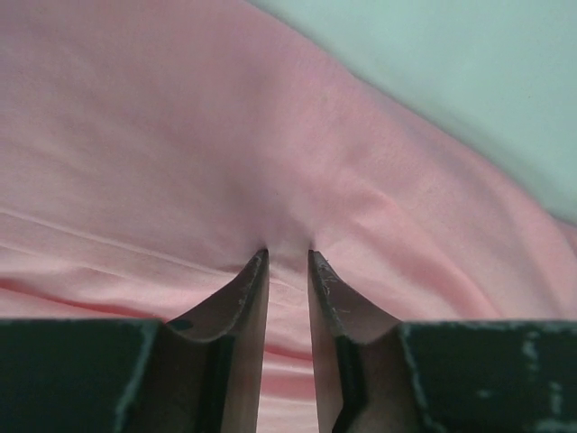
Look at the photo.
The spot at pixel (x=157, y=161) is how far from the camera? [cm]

13.2 centimetres

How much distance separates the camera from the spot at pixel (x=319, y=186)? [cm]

14.8 centimetres

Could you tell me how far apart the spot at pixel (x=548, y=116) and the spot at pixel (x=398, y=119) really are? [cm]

6.9 centimetres

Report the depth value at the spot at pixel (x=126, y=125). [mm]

124 millimetres

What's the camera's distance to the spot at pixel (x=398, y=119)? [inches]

5.5 inches

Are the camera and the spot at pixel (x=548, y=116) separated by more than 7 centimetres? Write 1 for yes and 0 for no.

1

